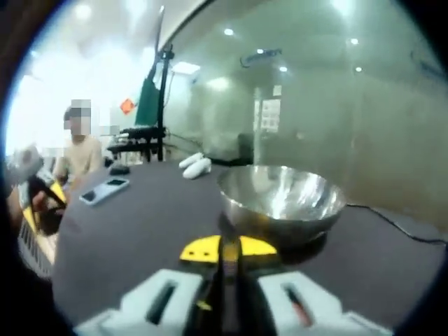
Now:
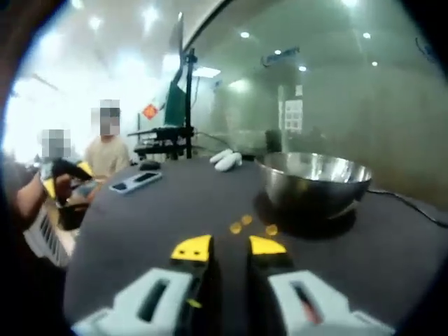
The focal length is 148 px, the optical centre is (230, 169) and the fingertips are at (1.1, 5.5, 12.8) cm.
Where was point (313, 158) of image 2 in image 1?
[282, 173]
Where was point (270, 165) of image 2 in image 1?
[234, 183]
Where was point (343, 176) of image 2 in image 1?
[312, 198]
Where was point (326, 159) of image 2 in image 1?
[296, 175]
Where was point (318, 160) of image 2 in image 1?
[287, 176]
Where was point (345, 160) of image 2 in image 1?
[317, 176]
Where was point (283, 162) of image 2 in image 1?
[248, 177]
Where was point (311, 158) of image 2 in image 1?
[280, 173]
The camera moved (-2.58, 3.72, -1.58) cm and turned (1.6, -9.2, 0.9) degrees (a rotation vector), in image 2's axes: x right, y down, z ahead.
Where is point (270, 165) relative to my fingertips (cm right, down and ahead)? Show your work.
Match in image 1: (234, 183)
Lens distortion: small
Corrected for the turn = (234, 183) rotated by (-1.6, 9.2, -0.9) degrees = (258, 187)
Parallax in y = 187 − 165 = 22 px
Pixels from centre = 187 − 169 = 18 px
Depth = (focal length × move down − pixels from centre × move ahead) ÷ parallax = (148 × 3.72 − 18 × (-1.58)) ÷ 22 = (550.56 − (-28.44)) ÷ 22 = 579 ÷ 22 = 26.3 cm
Right of the camera ≈ 7.4 cm
Down from the camera ≈ -0.8 cm
From the fingertips = (right, down, depth) − fingertips = (7.4, -0.8, 26.3) − (1.1, 5.5, 12.8) = (6.3, -6.3, 13.5) cm
If I closed now, would that point be between the fingertips? no
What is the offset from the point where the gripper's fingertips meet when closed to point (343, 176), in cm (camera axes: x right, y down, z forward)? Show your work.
Match in image 1: (312, 198)
Lens distortion: too large to triangulate
Depth ≈ 21.0 cm
Right of the camera ≈ 20.6 cm
Down from the camera ≈ 1.2 cm
From the fingertips = (right, down, depth) − fingertips = (20.6, 1.2, 21.0) − (1.1, 5.5, 12.8) = (19.5, -4.3, 8.2) cm
If I closed now, would that point be between the fingertips? no
